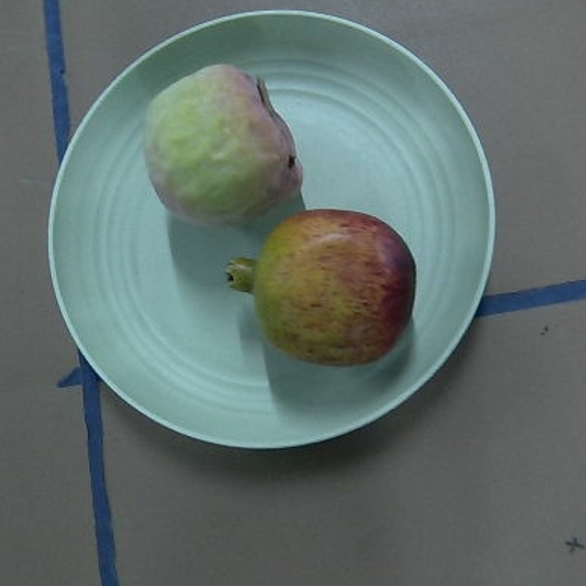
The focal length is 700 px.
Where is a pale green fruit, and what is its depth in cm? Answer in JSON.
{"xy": [220, 149], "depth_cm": 30.3}
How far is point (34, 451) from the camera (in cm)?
38.7
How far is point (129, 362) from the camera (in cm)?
36.6
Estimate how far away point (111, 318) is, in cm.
37.3
